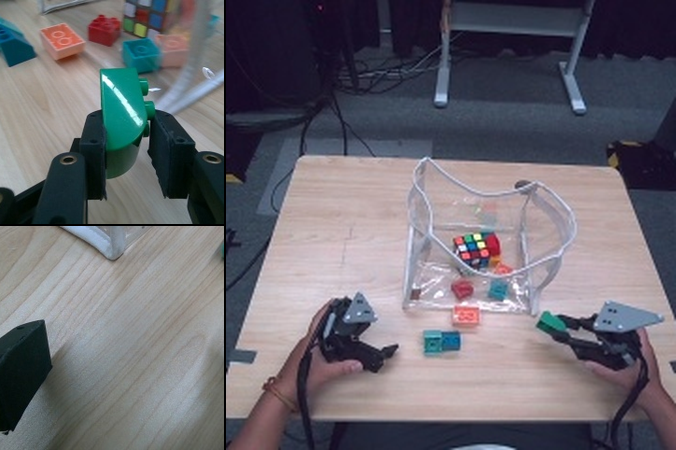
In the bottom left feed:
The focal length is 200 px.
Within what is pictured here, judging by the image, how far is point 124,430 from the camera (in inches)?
3.43

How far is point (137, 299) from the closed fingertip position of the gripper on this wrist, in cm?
1.7

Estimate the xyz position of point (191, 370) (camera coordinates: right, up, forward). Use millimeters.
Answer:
(39, -16, 95)

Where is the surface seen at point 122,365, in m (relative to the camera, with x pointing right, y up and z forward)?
(0.005, -0.013, 0.098)

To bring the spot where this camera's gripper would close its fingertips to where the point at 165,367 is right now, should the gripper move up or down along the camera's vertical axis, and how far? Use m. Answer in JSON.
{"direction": "down", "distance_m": 0.019}

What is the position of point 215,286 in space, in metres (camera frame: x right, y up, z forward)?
(0.059, 0.030, 0.112)

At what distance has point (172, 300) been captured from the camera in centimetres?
11.0

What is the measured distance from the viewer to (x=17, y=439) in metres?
0.089

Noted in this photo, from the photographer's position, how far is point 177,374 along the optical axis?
0.095m

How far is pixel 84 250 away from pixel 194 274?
6.8 cm

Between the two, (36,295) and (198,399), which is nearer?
(198,399)

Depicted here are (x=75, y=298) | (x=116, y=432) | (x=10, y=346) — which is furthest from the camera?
(x=75, y=298)

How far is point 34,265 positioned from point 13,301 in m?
0.026

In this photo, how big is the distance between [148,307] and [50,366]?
0.058 m

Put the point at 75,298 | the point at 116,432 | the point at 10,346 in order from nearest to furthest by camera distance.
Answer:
the point at 10,346, the point at 116,432, the point at 75,298

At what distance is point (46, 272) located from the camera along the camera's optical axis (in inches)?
4.80

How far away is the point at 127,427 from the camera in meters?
0.087

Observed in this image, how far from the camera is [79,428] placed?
0.088 metres

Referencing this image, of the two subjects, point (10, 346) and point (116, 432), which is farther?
point (116, 432)

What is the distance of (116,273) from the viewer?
0.389 ft

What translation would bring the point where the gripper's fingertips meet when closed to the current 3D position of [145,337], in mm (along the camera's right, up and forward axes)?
(4, -4, -5)

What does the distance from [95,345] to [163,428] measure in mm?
50

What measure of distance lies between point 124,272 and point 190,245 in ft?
0.153

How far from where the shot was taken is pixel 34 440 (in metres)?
0.088

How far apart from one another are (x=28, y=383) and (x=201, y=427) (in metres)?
0.073

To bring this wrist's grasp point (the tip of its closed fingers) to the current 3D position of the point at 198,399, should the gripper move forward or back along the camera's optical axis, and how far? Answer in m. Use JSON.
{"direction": "back", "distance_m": 0.017}

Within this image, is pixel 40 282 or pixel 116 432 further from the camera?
pixel 40 282
